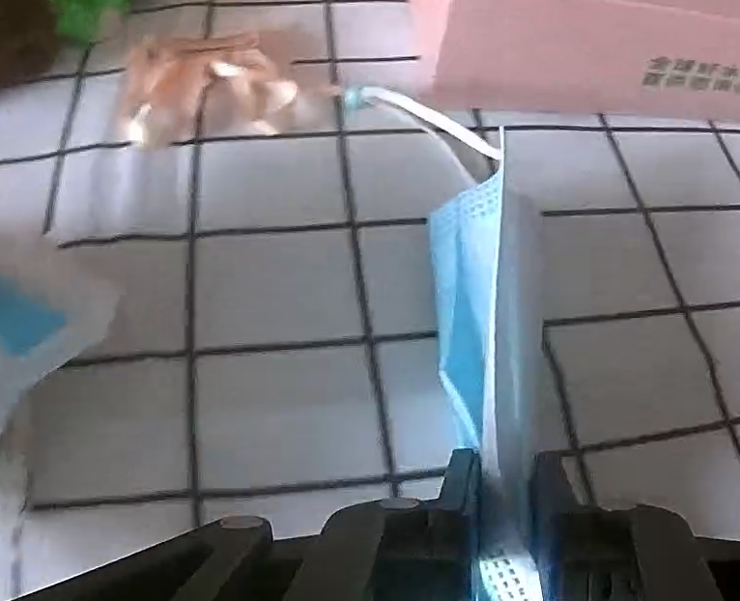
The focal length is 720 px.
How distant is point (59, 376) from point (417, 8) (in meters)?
0.182

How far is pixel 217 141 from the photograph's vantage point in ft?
0.748

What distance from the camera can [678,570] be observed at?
2.93 inches

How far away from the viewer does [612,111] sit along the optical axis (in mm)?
249

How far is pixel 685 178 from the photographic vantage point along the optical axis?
0.236 m

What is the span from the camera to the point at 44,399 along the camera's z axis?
17.5 centimetres

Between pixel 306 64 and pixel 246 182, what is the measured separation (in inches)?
2.37

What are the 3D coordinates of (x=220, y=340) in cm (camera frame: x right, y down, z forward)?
(-4.0, 1.0, 18.8)

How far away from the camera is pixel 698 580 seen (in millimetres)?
71

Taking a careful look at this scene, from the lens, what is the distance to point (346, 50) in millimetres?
258

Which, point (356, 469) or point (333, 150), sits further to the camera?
point (333, 150)

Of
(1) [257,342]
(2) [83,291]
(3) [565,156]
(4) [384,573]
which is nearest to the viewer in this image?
(4) [384,573]

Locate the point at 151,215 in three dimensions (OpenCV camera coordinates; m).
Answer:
(-0.066, -0.025, 0.210)

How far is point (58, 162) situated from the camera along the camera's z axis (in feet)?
0.725

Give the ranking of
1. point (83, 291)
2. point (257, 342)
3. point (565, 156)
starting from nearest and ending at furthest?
point (83, 291) < point (257, 342) < point (565, 156)

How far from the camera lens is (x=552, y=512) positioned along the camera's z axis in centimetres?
10.1

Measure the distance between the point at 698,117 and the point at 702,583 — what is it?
0.745ft

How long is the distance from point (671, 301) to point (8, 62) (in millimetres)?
242

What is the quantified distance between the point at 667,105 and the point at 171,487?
0.699ft

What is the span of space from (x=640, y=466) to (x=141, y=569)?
137 mm

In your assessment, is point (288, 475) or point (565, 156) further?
point (565, 156)

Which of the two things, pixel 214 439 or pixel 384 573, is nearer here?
pixel 384 573

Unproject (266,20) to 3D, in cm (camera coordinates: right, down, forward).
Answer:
(-4.3, -10.7, 26.6)
